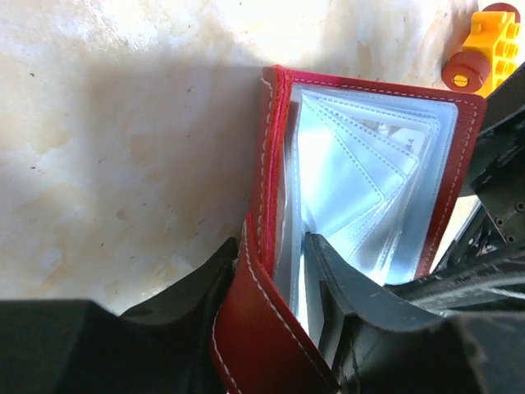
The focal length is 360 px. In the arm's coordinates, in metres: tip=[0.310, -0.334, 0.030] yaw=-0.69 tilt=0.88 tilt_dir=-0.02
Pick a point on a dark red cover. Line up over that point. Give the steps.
Dark red cover: pixel (266, 356)
Where the gripper would land: (275, 242)
Gap right in the image ≈ -0.050 m
Gap up in the image ≈ 0.008 m (measured in the arm's xy plane; from this camera angle, the point appears below the landing spot)
Image right, in the arm's axes = (cos(yaw), sin(yaw)) = (cos(-0.69), sin(-0.69)) = (0.771, -0.637)
Image up, in the arm's axes = (-sin(yaw), cos(yaw)) = (0.637, 0.771)
Move = gap right · image right + gap up · image up = -0.050 · (0.771, -0.637) + 0.008 · (0.637, 0.771) = (-0.033, 0.038) m
Target = tip + move = (0.310, -0.334) + (-0.033, 0.038) = (0.277, -0.296) m
Length of the move = √((-0.033)² + 0.038²) = 0.050 m
Lined up already (within 0.02 m)? 0.050 ≥ 0.02, so no
